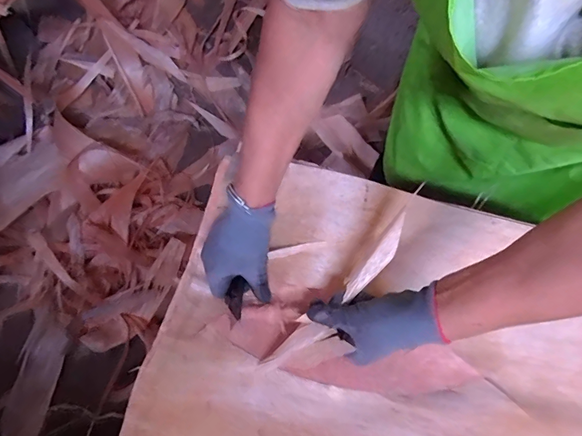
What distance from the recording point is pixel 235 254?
43.4cm

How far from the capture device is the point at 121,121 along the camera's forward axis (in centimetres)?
122.7

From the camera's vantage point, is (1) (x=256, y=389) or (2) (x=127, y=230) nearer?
(1) (x=256, y=389)

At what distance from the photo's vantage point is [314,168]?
52.9cm

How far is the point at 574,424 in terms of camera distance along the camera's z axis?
0.427 metres

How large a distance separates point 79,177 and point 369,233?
0.914 m

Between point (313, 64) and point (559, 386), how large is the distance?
0.435 m

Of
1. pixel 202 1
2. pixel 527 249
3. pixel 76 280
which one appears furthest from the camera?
pixel 202 1

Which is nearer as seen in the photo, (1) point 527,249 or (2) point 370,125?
(1) point 527,249

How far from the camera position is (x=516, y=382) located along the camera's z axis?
44.7 centimetres

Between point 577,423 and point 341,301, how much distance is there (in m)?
0.275

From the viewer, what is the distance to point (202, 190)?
1.202 m

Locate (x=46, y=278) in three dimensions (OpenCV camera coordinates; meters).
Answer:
(-0.634, 0.158, 0.993)

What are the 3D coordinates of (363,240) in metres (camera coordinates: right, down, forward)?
(0.089, 0.027, 0.494)

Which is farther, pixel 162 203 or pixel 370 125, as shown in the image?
pixel 370 125

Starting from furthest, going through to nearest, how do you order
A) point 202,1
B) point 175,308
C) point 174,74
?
point 202,1, point 174,74, point 175,308

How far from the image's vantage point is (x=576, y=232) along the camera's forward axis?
304mm

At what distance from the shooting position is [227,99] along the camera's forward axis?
4.318 ft

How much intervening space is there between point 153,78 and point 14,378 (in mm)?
951

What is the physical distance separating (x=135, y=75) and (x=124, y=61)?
1.97 inches

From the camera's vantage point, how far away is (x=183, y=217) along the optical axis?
1148 millimetres

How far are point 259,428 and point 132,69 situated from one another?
1167mm

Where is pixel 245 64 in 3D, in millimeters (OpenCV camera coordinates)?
(-154, -515, 1316)
